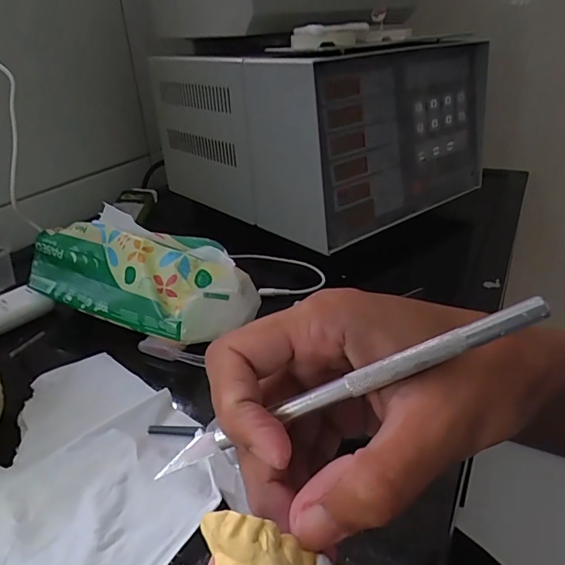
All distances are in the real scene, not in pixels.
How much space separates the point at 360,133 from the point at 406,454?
0.442 m

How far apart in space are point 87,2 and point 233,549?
86.8 centimetres

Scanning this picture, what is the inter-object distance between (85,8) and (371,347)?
84.3 centimetres

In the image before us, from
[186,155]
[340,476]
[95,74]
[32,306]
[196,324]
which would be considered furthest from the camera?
[95,74]

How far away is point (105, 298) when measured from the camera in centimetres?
39.1

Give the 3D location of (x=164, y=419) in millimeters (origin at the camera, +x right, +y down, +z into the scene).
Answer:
(-81, 94, 321)

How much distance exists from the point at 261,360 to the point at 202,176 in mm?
543

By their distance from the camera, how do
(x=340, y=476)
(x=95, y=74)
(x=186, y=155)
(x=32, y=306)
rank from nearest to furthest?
(x=340, y=476) → (x=32, y=306) → (x=186, y=155) → (x=95, y=74)

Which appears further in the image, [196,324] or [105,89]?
[105,89]

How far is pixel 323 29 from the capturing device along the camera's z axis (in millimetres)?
465

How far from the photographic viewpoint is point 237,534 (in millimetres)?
128

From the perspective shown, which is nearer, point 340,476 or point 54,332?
point 340,476

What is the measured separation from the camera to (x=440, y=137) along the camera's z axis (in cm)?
61.1

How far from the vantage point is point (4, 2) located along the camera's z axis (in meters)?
0.802

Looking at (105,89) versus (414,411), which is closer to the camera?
(414,411)

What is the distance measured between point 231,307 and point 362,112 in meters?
0.273

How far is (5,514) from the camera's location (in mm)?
247

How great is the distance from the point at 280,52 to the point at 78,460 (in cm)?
42.8

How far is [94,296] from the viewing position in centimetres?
39.8

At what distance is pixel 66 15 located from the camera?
2.590 ft

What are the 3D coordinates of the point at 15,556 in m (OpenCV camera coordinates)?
(-0.130, 0.134, 0.228)

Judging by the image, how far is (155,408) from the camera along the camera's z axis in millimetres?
324

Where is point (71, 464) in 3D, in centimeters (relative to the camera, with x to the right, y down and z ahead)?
(-12.3, 10.6, 27.3)
